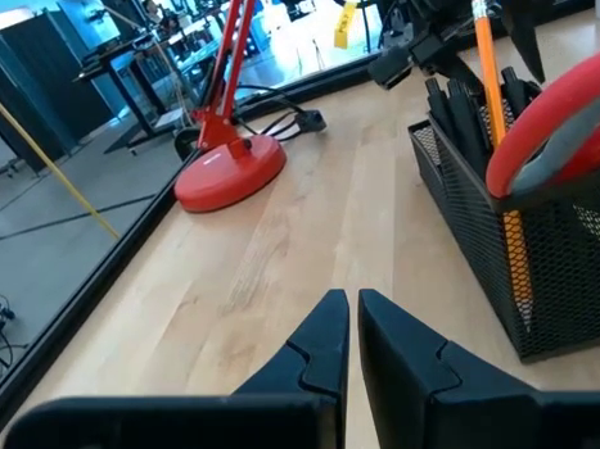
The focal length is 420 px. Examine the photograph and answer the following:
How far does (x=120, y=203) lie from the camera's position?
3.232 metres

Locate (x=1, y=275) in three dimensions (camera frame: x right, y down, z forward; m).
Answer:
(-2.111, 0.360, 2.963)

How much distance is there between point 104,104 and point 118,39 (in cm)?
98.4

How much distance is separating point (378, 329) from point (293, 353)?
0.066 ft

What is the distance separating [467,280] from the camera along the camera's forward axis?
0.258m

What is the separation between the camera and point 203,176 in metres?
0.510

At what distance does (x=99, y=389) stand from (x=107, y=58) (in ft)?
13.425

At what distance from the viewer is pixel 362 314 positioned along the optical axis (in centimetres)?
9.5

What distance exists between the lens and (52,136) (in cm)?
444.0

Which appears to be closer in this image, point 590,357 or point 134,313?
point 590,357

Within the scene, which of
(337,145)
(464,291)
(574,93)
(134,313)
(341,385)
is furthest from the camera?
(337,145)

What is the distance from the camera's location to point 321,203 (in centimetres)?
40.5

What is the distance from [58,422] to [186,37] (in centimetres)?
452.4

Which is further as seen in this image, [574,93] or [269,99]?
[269,99]

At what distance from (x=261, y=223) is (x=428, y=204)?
0.167m

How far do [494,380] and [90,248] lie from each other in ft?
9.925

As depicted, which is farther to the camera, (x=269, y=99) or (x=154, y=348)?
(x=269, y=99)

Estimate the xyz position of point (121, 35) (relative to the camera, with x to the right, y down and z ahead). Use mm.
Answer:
(-1648, -1749, 3876)

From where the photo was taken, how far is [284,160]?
51.8cm

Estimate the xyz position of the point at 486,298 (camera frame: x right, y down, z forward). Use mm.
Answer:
(110, 44, 242)

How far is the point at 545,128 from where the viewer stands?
0.119 meters

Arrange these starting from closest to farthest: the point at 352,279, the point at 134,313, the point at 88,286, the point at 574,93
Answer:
the point at 574,93 < the point at 352,279 < the point at 134,313 < the point at 88,286

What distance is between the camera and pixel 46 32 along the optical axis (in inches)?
168.10
